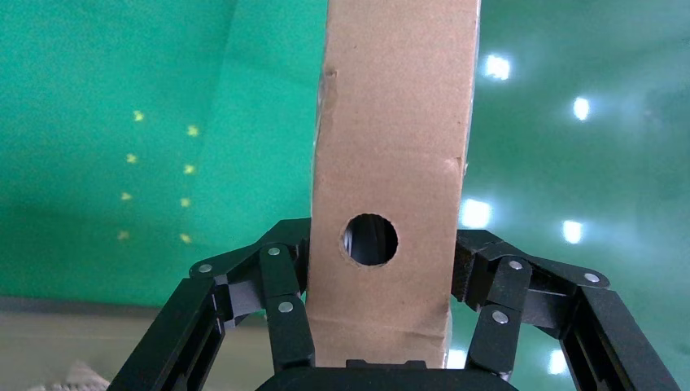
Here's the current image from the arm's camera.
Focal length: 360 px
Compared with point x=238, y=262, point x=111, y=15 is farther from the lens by 33 centimeters.
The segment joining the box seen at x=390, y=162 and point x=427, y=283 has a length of 4 centimeters.
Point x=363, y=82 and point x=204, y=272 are 8 centimeters apart.
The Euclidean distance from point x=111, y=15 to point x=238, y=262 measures 49 centimeters.
